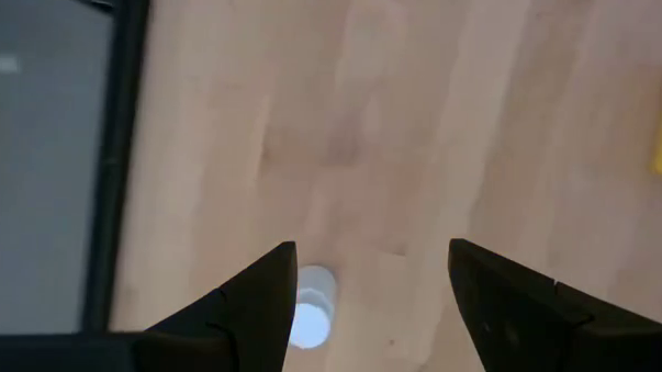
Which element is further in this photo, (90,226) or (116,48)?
(90,226)

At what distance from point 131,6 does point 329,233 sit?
9.29 inches

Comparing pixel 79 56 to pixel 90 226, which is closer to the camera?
pixel 79 56

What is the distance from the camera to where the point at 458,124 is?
11.14 inches

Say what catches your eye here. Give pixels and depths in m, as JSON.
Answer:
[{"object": "bottle", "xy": [310, 310], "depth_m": 0.248}]

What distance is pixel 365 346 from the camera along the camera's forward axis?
33.1cm

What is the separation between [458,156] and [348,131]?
0.09 m

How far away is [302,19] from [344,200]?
0.15m

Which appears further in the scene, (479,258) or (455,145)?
(455,145)

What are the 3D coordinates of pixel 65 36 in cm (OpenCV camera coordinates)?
(-20.7, -11.7, 28.0)

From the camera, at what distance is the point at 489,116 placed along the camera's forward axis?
28.0cm

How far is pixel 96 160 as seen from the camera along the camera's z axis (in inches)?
11.81

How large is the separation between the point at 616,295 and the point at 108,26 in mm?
482

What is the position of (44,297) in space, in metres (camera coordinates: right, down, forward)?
(-0.266, 0.104, 0.331)

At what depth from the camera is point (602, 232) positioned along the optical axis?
0.972 ft

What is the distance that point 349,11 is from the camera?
0.27 m

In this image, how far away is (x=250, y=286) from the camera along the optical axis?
0.07 metres

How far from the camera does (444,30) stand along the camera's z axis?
0.880ft
